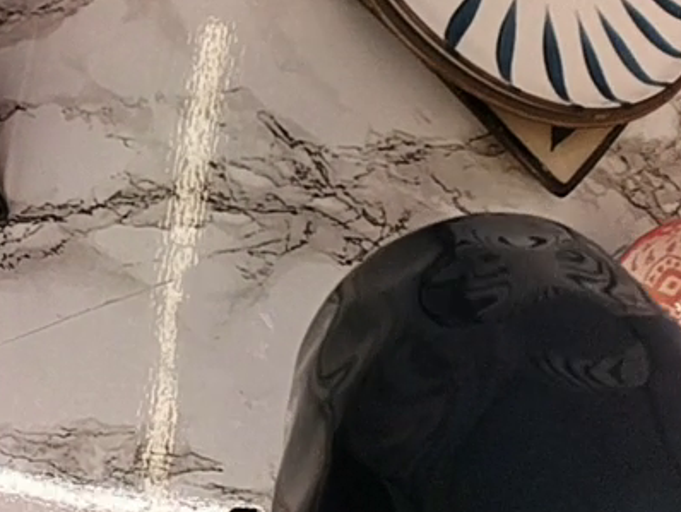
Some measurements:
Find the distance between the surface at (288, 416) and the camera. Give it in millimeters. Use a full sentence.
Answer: From the lens, the surface at (288, 416) is about 250 mm away.
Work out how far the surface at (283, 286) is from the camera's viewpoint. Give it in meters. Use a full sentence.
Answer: From the lens, the surface at (283, 286) is about 0.249 m away.
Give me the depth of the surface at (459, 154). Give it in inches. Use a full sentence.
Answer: Seen from the camera, the surface at (459, 154) lies at a depth of 10.3 in.
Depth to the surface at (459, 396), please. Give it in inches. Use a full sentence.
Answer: Looking through the camera, the surface at (459, 396) is about 2.8 in away.
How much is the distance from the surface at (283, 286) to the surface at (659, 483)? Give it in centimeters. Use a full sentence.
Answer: A straight line from the surface at (283, 286) to the surface at (659, 483) would be 20.6 cm long.
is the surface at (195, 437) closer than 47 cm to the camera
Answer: yes
